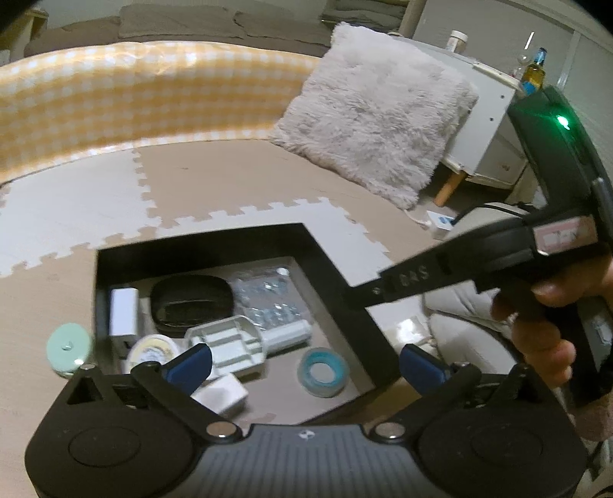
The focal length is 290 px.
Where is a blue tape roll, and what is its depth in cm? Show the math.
Location: (324, 374)
Edges: (304, 354), (341, 391)
Span in pixels = √((341 − 304)² + (391 − 354)²) = 52 px
Actual span ≈ 4.5 cm
Depth = focal length × actual span ÷ span in pixels = 290 × 4.5 ÷ 52 = 25.1 cm
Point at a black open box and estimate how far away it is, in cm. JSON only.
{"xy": [324, 276], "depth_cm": 26.2}
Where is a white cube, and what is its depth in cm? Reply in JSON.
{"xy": [222, 396], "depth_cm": 17.7}
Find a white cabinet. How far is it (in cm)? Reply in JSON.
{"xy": [487, 126], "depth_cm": 46.2}
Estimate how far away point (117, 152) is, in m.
0.437
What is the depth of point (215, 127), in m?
0.547
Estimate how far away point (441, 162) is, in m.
0.624
